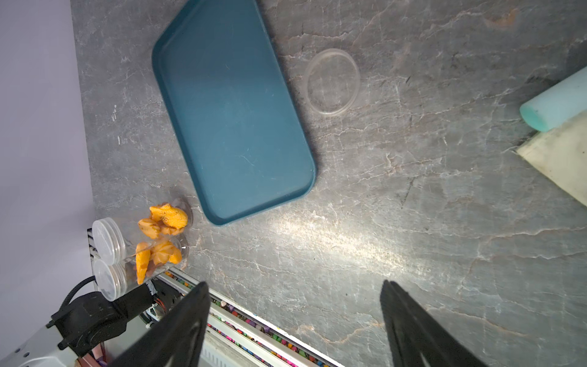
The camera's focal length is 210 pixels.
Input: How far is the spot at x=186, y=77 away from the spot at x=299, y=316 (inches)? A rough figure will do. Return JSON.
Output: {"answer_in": 16}
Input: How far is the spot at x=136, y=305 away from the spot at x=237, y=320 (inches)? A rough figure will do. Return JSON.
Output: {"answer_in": 9}
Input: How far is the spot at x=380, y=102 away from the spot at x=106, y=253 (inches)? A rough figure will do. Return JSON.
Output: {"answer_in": 16}
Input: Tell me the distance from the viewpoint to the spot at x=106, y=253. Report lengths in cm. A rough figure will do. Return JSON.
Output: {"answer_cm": 30}
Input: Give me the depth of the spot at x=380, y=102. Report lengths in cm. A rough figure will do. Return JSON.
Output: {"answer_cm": 22}
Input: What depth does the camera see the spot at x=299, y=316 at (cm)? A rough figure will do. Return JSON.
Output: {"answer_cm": 31}
